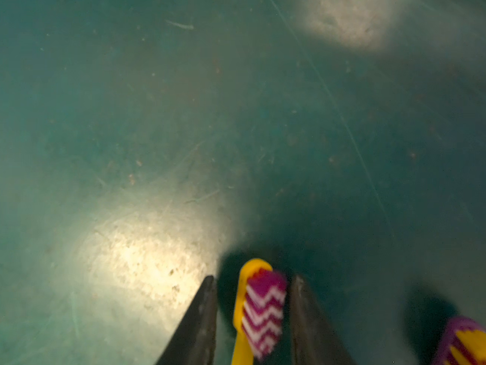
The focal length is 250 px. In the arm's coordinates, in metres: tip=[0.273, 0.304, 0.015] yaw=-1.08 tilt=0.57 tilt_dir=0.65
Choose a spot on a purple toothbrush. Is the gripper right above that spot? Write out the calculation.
Purple toothbrush: pixel (471, 354)
Spot straight below the gripper: (250, 292)
Gap right in the image: about 0.069 m
Gap up in the image: about -0.009 m
Image right, in the arm's axes = (cos(yaw), sin(yaw)) = (cos(-1.08), sin(-1.08)) = (0.471, -0.882)
Image up, in the arm's axes = (-sin(yaw), cos(yaw)) = (0.882, 0.471)
Move = gap right * image right + gap up * image up = 0.069 * (0.471, -0.882) + (-0.009) * (0.882, 0.471) = (0.025, -0.065) m
New position = tip + move = (0.273, 0.304) + (0.025, -0.065) = (0.298, 0.239) m
Length of the move = sqrt(0.025^2 + (-0.065)^2) = 0.070 m
Lined up (within 0.02 m)? 0.070 >= 0.02, so no
